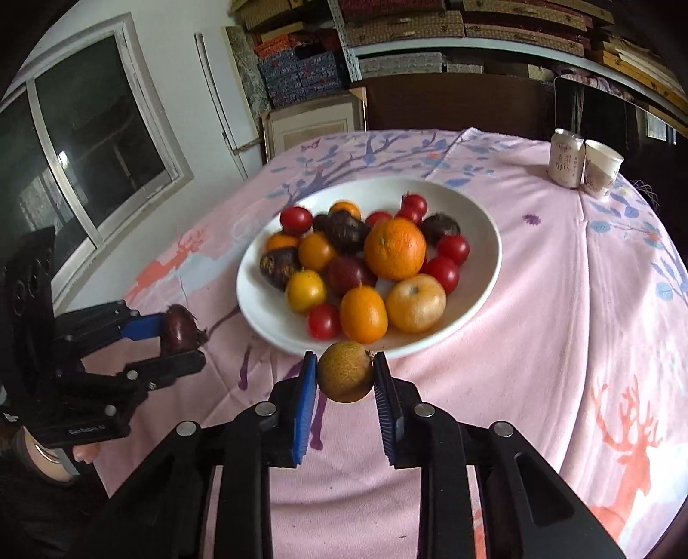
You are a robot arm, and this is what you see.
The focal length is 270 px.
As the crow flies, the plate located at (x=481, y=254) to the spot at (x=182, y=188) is one hundred thirty-eight centimetres.
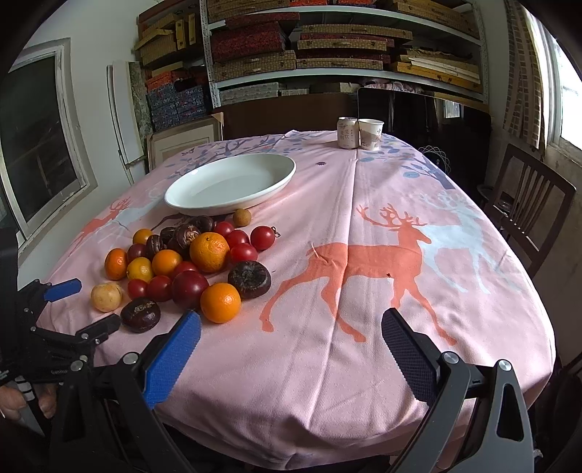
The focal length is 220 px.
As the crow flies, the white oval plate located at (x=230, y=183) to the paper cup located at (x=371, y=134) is forty centimetres.
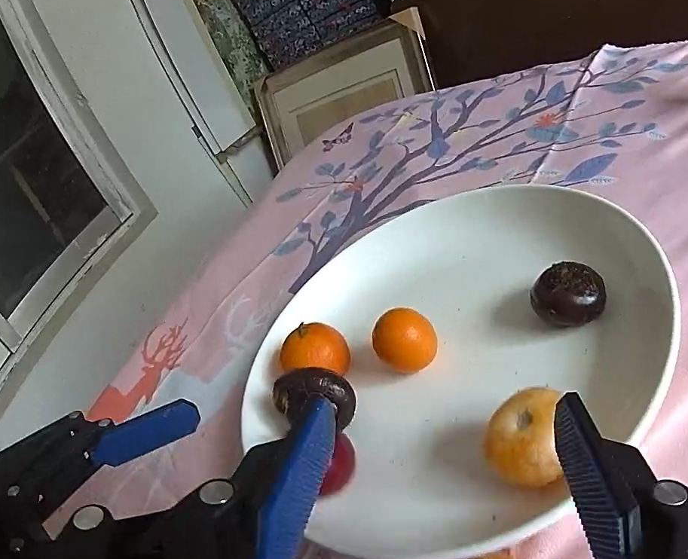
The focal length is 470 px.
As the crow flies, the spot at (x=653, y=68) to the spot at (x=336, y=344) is forty-seven centimetres.
